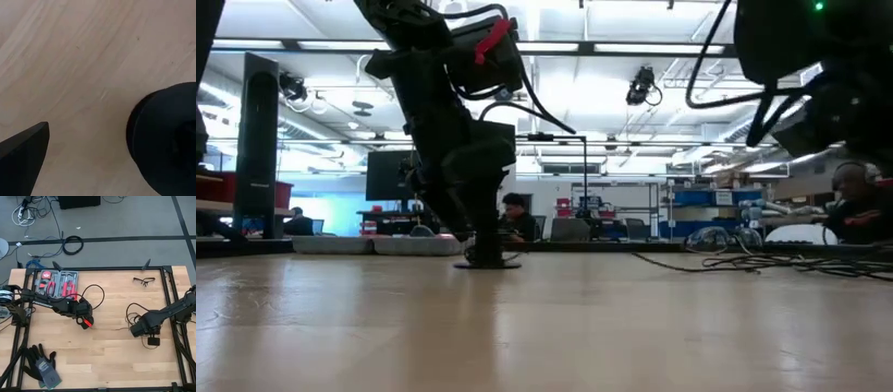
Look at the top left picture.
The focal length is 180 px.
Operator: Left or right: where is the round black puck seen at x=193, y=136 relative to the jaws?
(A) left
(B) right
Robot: (B)
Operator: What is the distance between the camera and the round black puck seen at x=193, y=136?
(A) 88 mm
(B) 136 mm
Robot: (A)
